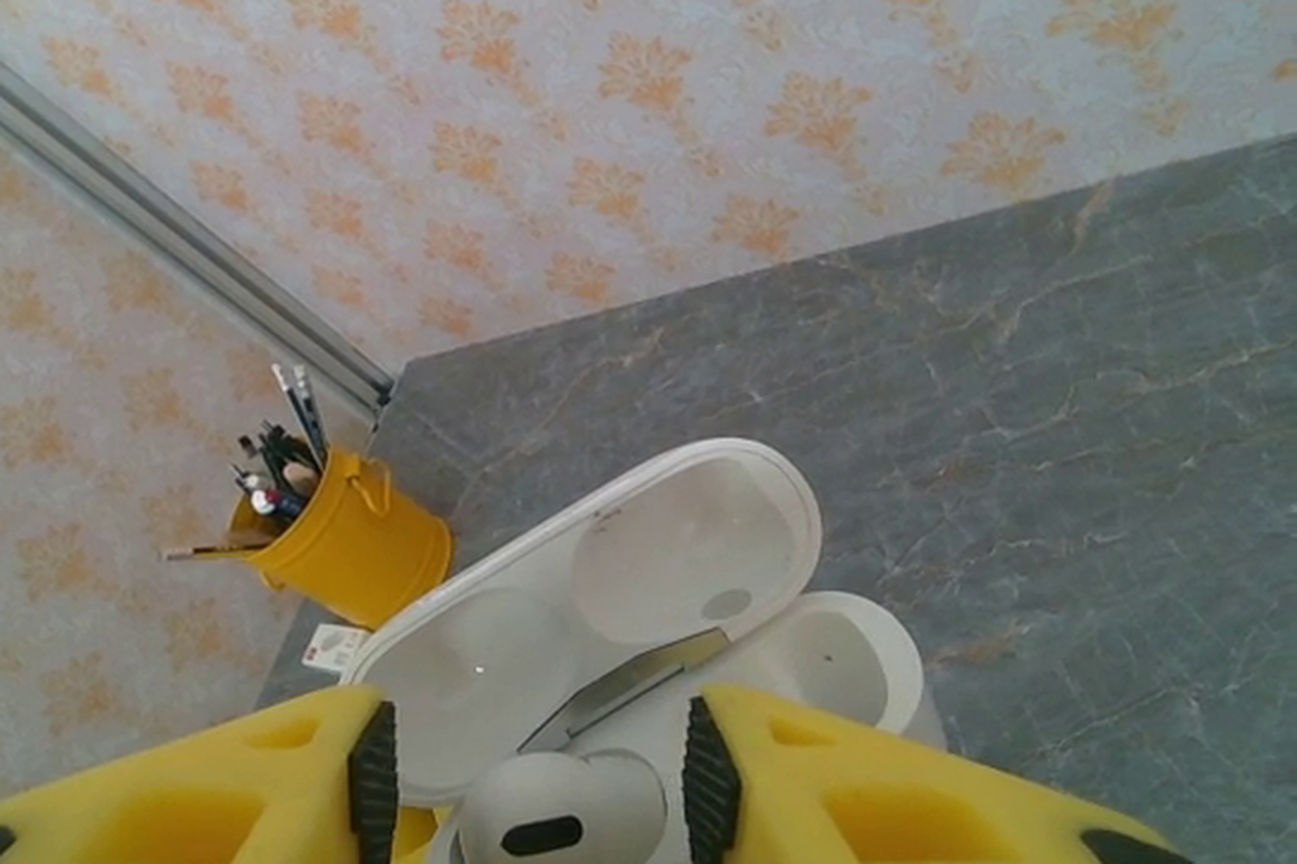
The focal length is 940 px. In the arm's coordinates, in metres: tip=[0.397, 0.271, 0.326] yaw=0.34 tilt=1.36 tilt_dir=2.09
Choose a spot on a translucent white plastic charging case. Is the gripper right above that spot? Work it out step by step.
Translucent white plastic charging case: pixel (704, 539)
Where the gripper would land: (609, 769)
Offset right in the image ≈ 0.018 m
Offset up in the image ≈ 0.020 m
Image right, in the arm's axes = (cos(yaw), sin(yaw)) = (cos(0.34), sin(0.34)) = (0.943, 0.333)
Image up, in the arm's axes = (-sin(yaw), cos(yaw)) = (-0.333, 0.943)
Move = offset right · image right + offset up · image up = 0.018 · (0.943, 0.333) + 0.020 · (-0.333, 0.943) = (0.010, 0.025) m
Target = tip + move = (0.397, 0.271) + (0.010, 0.025) = (0.407, 0.296) m
Distance to move = √(0.010² + 0.025²) = 0.027 m
Lined up (within 0.02 m)? 0.027 ≥ 0.02, so no
